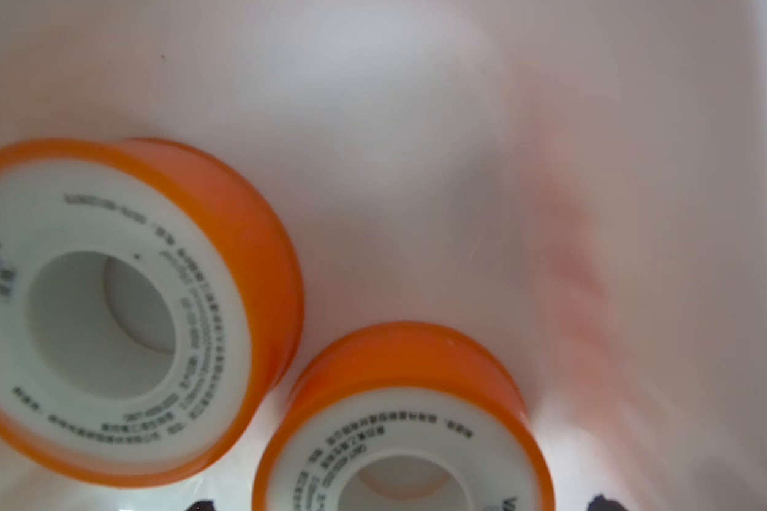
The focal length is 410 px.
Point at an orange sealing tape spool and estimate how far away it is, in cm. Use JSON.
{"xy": [109, 287], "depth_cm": 9.7}
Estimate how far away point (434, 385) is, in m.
0.084
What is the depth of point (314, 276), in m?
0.103
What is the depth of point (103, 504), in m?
0.121
